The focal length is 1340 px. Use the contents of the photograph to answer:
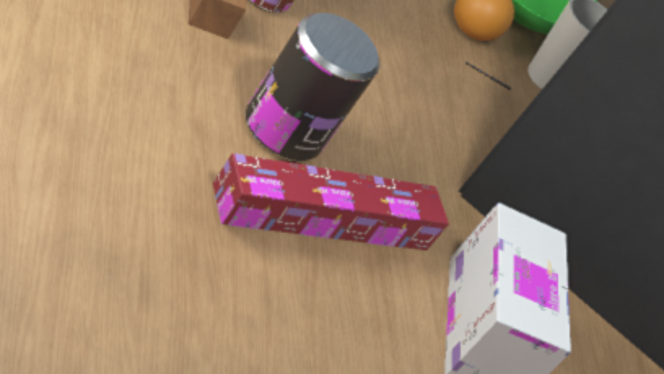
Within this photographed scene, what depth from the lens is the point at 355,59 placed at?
1.085 m

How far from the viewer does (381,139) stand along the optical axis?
1219mm

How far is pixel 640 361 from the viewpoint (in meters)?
1.188

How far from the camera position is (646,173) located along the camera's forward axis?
3.661 feet

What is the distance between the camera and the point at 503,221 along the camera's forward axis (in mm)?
1090

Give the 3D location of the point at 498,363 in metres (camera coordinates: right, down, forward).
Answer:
(0.130, 0.138, 1.042)

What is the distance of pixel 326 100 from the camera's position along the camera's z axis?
1.085 m

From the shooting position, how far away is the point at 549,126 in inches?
44.97

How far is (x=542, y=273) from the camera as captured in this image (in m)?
1.071

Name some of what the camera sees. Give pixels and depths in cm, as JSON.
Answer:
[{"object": "box", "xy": [508, 306], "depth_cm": 102.5}, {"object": "block", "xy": [217, 4], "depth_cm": 117.8}]
